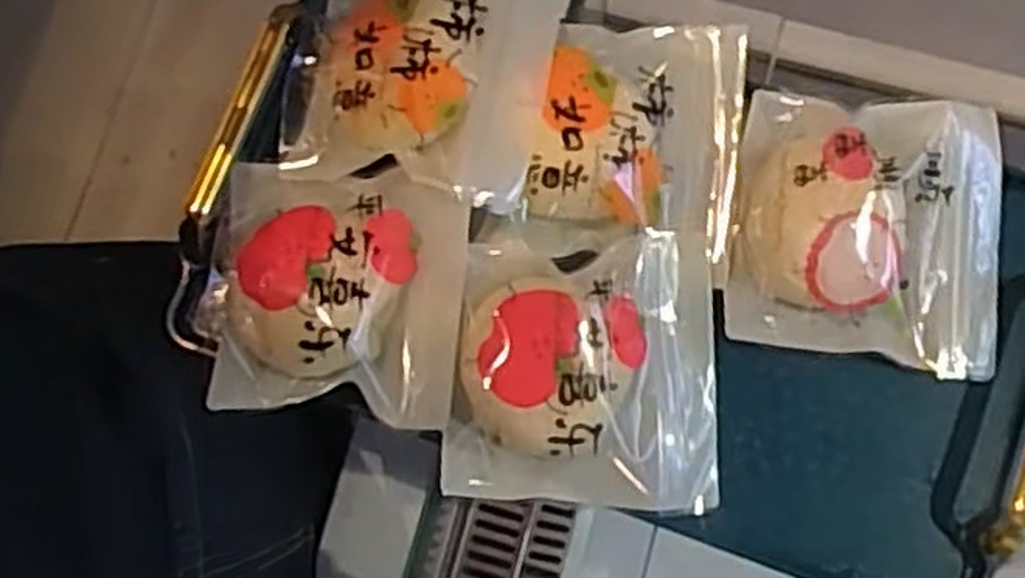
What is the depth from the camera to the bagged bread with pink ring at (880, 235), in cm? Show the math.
Opposite edges: (942, 100), (942, 380)
Physical size across the line of sight ~ 13.0 cm
Apparent size = 380 - 100 = 280 px
Focal length ~ 1010 px
Depth = focal length * physical size / apparent size = 1010 * 13.0 / 280 = 46.9 cm
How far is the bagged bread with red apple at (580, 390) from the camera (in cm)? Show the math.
Opposite edges: (642, 231), (642, 511)
Physical size across the line of sight ~ 12.8 cm
Apparent size = 511 - 231 = 280 px
Depth = focal length * physical size / apparent size = 1010 * 12.8 / 280 = 46.2 cm
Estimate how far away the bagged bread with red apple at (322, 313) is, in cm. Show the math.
Opposite edges: (395, 167), (395, 428)
Physical size across the line of sight ~ 12.0 cm
Apparent size = 428 - 167 = 261 px
Depth = focal length * physical size / apparent size = 1010 * 12.0 / 261 = 46.4 cm
